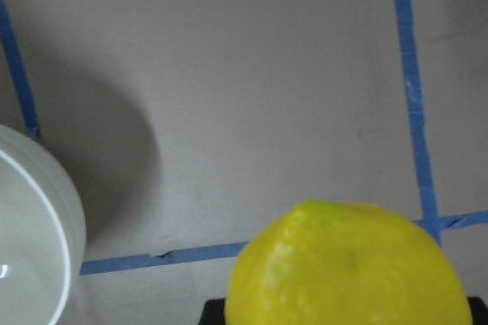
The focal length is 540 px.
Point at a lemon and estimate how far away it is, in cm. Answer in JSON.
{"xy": [348, 312], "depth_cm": 13.6}
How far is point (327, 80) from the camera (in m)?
0.33
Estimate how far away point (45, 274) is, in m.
0.37
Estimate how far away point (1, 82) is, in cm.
34.0
